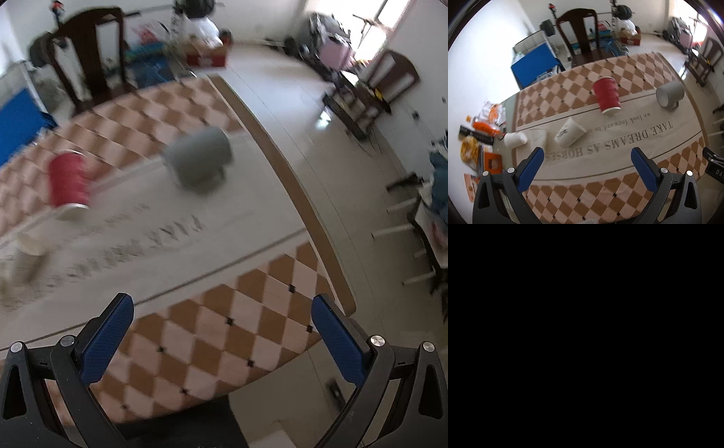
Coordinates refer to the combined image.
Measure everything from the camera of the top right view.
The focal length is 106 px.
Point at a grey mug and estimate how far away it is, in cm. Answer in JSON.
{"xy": [669, 94], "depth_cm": 28.1}
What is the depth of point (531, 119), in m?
0.46
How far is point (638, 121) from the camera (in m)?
0.35
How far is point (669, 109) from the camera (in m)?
0.33
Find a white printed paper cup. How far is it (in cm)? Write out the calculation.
Location: (569, 132)
Edge pixels: (561, 127), (576, 141)
Span in pixels = sqrt((576 - 561)**2 + (141 - 127)**2) = 21 px
Physical span ~ 6.6 cm
Depth = focal length * physical span / span in pixels = 106 * 6.6 / 21 = 33.3 cm
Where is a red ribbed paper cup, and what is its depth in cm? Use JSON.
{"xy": [606, 94], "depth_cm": 33.7}
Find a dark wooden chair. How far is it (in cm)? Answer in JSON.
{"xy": [582, 34], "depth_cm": 87.0}
